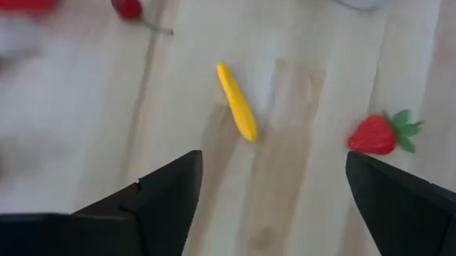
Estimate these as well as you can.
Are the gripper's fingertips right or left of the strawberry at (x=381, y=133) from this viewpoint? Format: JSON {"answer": "left"}
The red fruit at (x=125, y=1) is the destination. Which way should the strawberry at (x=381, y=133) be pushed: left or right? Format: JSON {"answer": "left"}
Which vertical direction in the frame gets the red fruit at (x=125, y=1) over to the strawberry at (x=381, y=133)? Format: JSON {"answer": "down"}
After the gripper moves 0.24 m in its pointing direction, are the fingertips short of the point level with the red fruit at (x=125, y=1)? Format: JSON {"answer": false}
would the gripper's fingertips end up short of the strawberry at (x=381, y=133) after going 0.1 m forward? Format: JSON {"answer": false}
